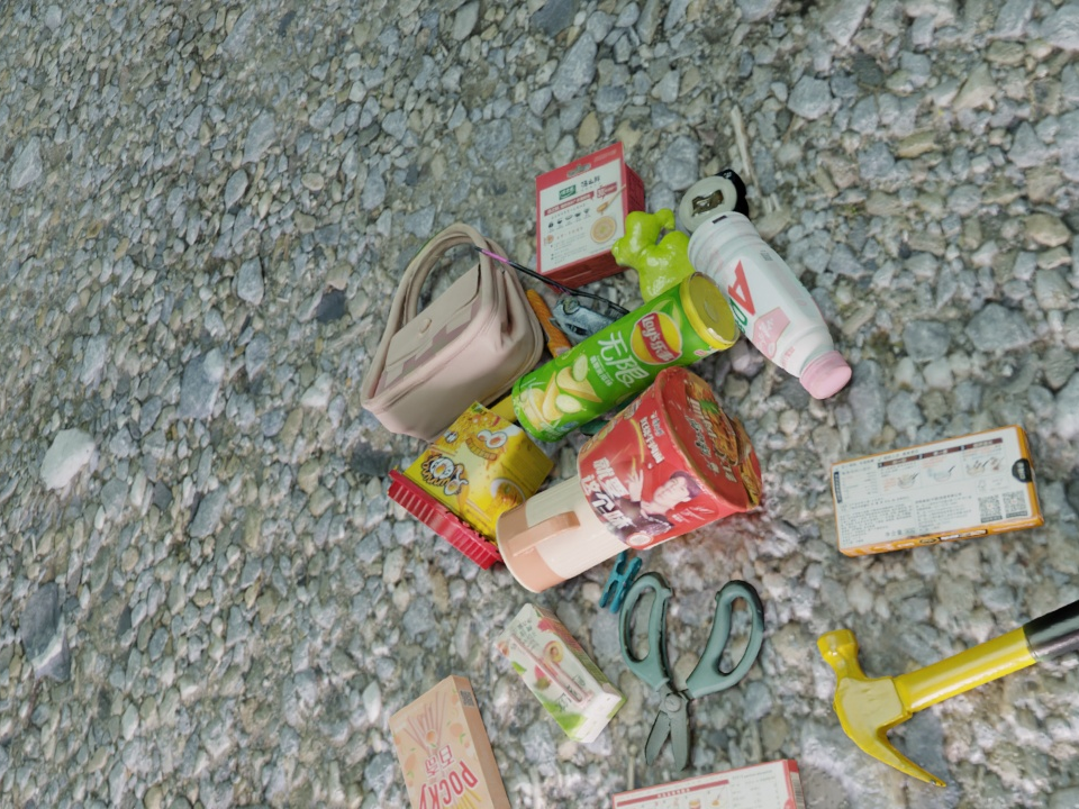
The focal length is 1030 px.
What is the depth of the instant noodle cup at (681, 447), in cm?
87.5
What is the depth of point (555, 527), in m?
0.875
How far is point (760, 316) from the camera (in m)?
0.880
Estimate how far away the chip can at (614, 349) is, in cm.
93.2
